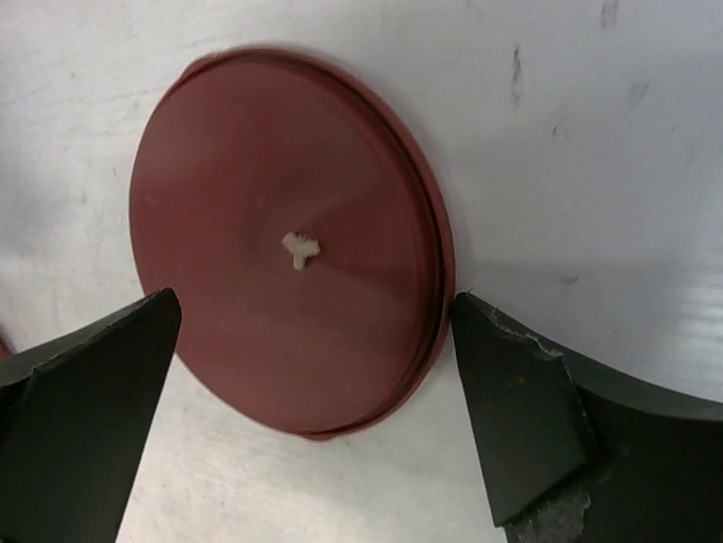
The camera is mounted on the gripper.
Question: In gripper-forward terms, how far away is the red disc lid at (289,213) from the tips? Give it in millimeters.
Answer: 30 mm

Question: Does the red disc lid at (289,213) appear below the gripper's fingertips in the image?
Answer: No

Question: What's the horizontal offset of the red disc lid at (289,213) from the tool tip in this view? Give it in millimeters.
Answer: Left 9 mm

